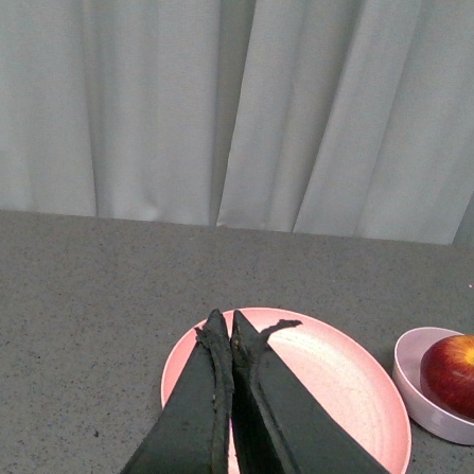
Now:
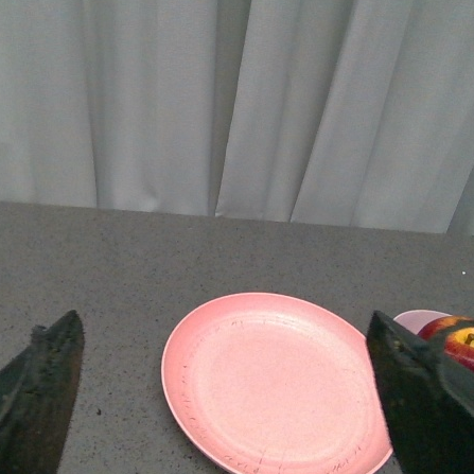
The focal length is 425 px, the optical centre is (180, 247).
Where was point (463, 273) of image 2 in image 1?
[470, 286]
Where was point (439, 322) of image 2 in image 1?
[448, 341]
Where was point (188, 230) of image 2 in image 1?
[189, 240]
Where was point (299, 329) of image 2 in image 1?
[303, 345]
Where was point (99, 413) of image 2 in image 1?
[96, 434]
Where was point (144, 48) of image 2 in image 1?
[145, 55]
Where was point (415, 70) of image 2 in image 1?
[421, 79]
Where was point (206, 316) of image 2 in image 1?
hidden
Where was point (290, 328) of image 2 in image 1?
[293, 344]
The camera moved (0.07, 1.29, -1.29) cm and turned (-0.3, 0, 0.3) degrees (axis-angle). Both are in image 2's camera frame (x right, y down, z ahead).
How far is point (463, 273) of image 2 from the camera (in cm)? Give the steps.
Same point in image 1: (470, 286)
Lens distortion: small
With the camera's turn undone = (470, 286) rotated by (0.3, 0, -0.3) degrees = (470, 282)
Shift in y = 282 - 273 = 9 px, too small to triangulate
Depth: about 61.9 cm
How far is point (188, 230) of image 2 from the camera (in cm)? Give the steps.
Same point in image 1: (189, 240)
Lens distortion: small
With the camera's turn undone = (189, 240) rotated by (0.3, 0, -0.3) degrees = (189, 238)
Shift in y = 238 - 230 = 8 px, too small to triangulate
Depth: about 67.1 cm
